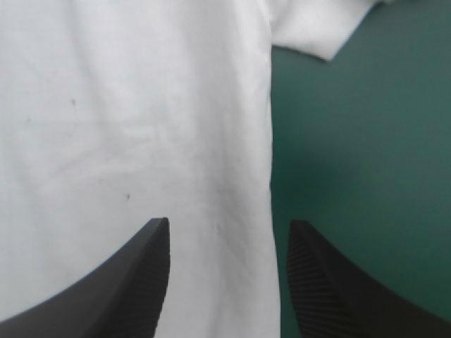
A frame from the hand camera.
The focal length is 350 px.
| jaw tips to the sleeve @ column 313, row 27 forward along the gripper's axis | 6.5 cm. |
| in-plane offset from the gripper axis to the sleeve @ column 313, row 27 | Right by 3.9 cm, up by 7.0 cm. |
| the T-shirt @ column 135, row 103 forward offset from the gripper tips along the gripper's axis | 6.6 cm. |
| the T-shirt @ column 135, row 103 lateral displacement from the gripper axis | Left by 4.5 cm. |
